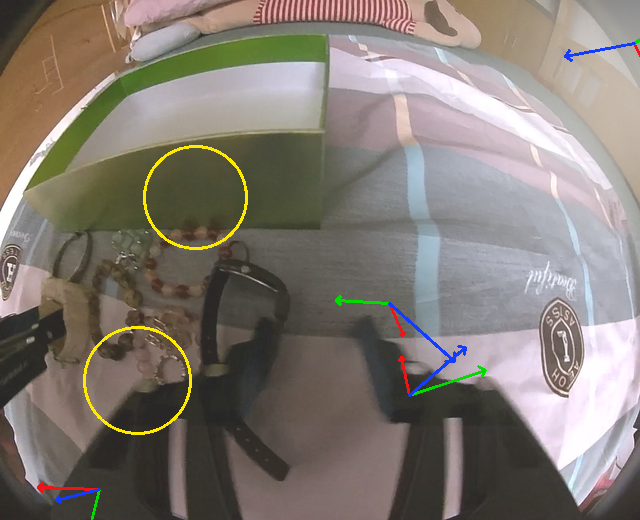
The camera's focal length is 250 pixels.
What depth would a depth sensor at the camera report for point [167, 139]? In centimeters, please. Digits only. 20.1
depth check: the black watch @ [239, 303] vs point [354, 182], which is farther point [354, 182]
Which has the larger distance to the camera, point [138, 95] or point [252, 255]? point [138, 95]
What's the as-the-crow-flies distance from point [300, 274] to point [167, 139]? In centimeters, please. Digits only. 21.0
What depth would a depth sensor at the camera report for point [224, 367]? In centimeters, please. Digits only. 7.9
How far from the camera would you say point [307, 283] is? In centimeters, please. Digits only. 13.4
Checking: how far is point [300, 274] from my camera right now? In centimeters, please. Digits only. 13.7
